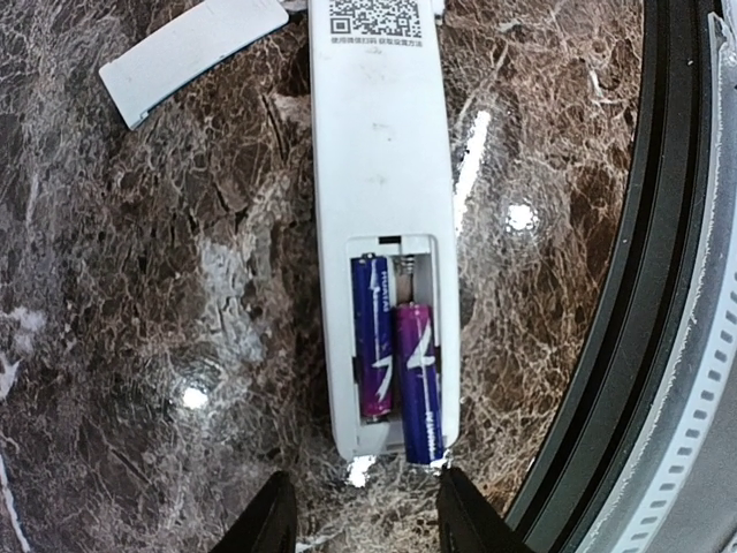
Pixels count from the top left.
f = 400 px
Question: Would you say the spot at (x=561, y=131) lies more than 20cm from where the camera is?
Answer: no

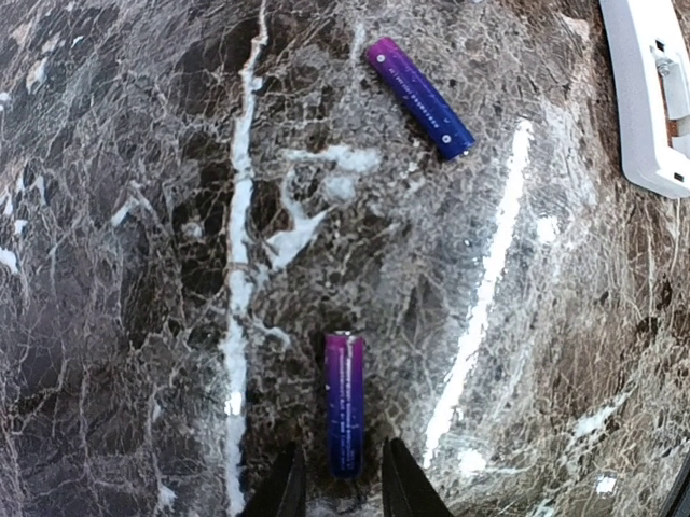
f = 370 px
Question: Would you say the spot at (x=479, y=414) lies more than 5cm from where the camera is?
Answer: yes

